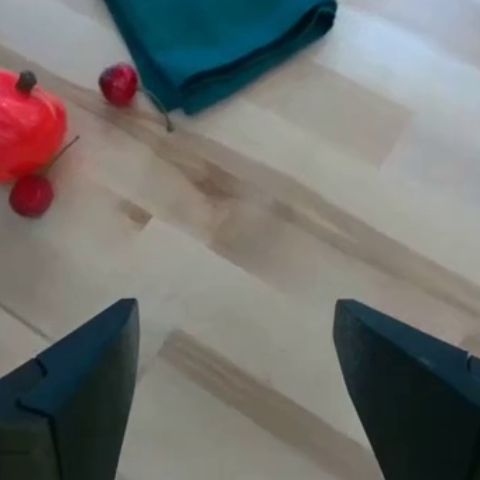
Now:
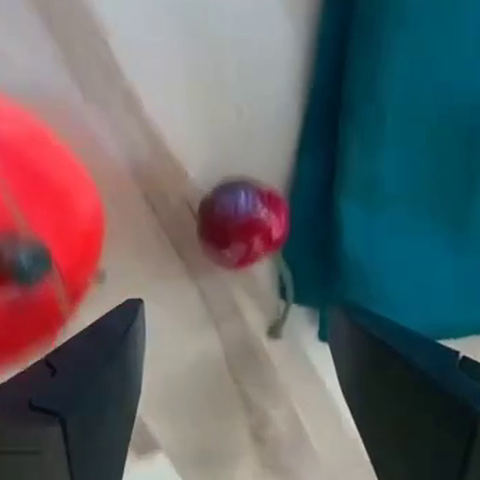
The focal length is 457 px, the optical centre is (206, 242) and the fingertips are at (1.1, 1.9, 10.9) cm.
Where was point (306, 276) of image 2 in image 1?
[161, 90]
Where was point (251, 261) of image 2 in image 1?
[132, 97]
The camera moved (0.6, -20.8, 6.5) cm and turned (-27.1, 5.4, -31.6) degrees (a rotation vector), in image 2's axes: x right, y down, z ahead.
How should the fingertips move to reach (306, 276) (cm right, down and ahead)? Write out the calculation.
Same point in image 1: (161, 90)
Lens distortion: small
Corrected for the turn = (161, 90) rotated by (27.1, -5.4, 31.6) degrees = (287, -228)
Parallax in y = -228 - 276 = -504 px
Pixels from centre = -228 - 242 = -470 px
Depth = (focal length * move down - pixels from centre * move ahead) / parallax = (457 * (-20.8) - (-470) * 6.5) / (-504) = (-9505.6 - (-3055)) / (-504) = -6450.6 / (-504) = 12.8 cm
Right of the camera = (x - centre x) * depth / focal length = (306 - 206) * 12.8 / 457 = 2.8 cm
Down from the camera = (y - centre y) * depth / focal length = (276 - 242) * 12.8 / 457 = 1.0 cm
From the fingertips = (right, down, depth) - fingertips = (2.8, 1.0, 12.8) - (1.1, 1.9, 10.9) = (1.7, -0.9, 1.9) cm
If I closed now, would that point be between the fingertips? no
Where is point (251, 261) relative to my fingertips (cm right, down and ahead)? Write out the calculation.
Same point in image 1: (132, 97)
Lens distortion: small
Corrected for the turn = (132, 97) rotated by (27.1, -5.4, 31.6) degrees = (249, -244)
Parallax in y = -244 - 261 = -505 px
Pixels from centre = -244 - 242 = -486 px
Depth = (focal length * move down - pixels from centre * move ahead) / parallax = (457 * (-20.8) - (-486) * 6.5) / (-505) = (-9505.6 - (-3159)) / (-505) = -6346.6 / (-505) = 12.6 cm
Right of the camera = (x - centre x) * depth / focal length = (251 - 206) * 12.6 / 457 = 1.2 cm
Down from the camera = (y - centre y) * depth / focal length = (261 - 242) * 12.6 / 457 = 0.5 cm
From the fingertips = (right, down, depth) - fingertips = (1.2, 0.5, 12.6) - (1.1, 1.9, 10.9) = (0.1, -1.4, 1.7) cm
If I closed now, would that point be between the fingertips? no
